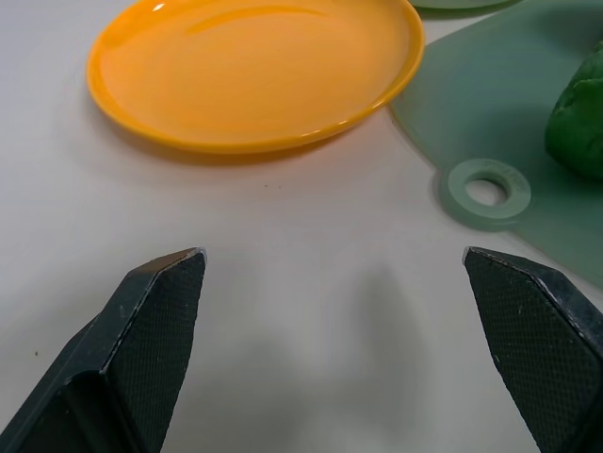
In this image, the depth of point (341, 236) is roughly 15.9 centimeters.
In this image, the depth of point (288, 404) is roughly 11.9 centimeters.
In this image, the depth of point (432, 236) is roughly 15.6 centimeters.
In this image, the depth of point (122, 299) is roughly 6.8 centimeters.
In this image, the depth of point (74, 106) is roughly 23.6 centimeters.
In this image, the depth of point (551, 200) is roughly 15.8 centimeters.
